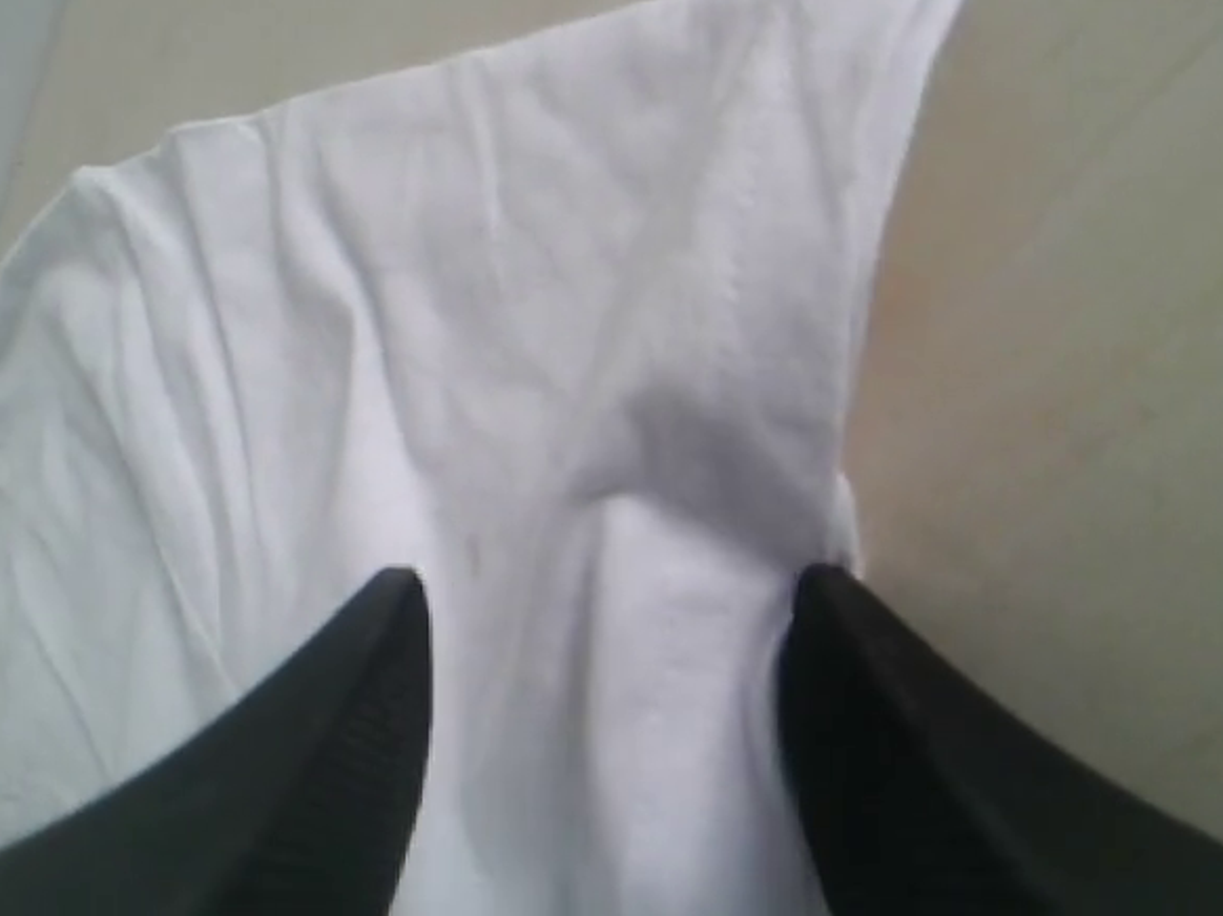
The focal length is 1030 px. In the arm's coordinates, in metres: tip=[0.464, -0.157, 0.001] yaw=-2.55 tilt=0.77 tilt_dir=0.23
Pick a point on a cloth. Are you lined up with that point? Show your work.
Cloth: at (383, 385)
Going straight down, the gripper lands at: (710, 608)
Error right in the image ≈ -0.079 m
Error up in the image ≈ 0.021 m
Image right, in the arm's axes = (cos(yaw), sin(yaw)) = (cos(-2.55), sin(-2.55)) = (-0.830, -0.558)
Image up, in the arm's axes = (-sin(yaw), cos(yaw)) = (0.558, -0.830)
Move = error right × image right + error up × image up = -0.079 × (-0.830, -0.558) + 0.021 × (0.558, -0.830) = (0.077, 0.027) m
Goal = tip + move = (0.464, -0.157) + (0.077, 0.027) = (0.541, -0.130) m
Length of the move = √(0.077² + 0.027²) = 0.082 m
Lined up (within 0.02 m)? 0.082 ≥ 0.02, so no
